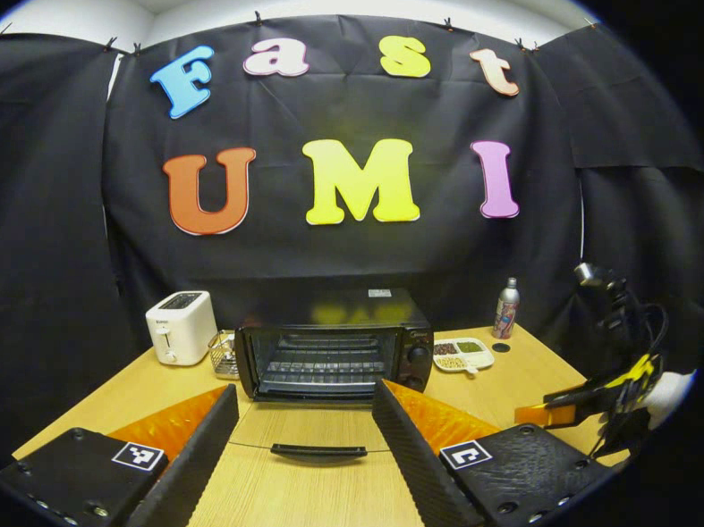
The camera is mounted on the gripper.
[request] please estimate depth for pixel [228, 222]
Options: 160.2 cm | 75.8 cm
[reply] 75.8 cm
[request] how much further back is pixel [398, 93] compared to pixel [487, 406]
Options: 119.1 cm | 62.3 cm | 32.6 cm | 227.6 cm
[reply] 32.6 cm
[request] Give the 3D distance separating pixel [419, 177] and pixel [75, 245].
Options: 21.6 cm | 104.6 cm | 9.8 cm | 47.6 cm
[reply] 104.6 cm
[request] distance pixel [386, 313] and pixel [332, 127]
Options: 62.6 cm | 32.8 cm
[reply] 62.6 cm
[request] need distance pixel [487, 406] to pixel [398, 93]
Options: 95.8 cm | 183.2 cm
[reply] 95.8 cm
